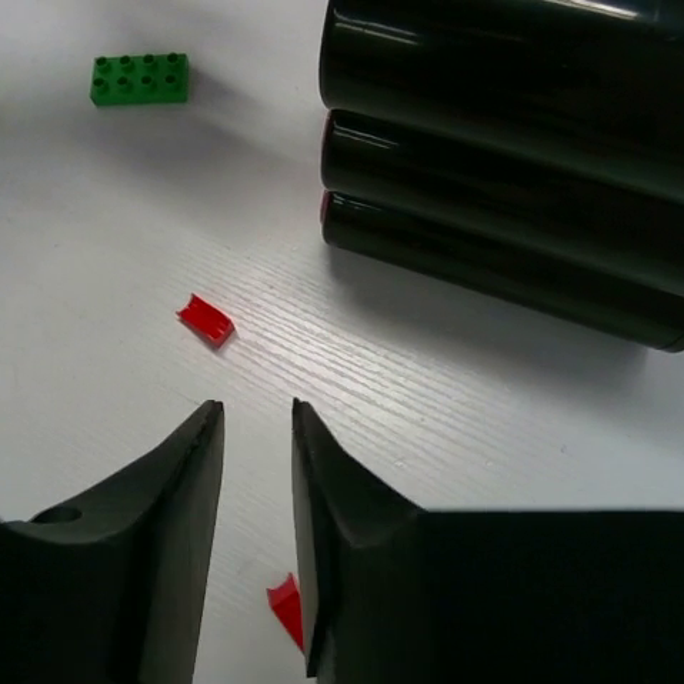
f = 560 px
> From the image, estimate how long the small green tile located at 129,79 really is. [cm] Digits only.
6.4
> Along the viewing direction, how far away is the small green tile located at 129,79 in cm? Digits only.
36.3
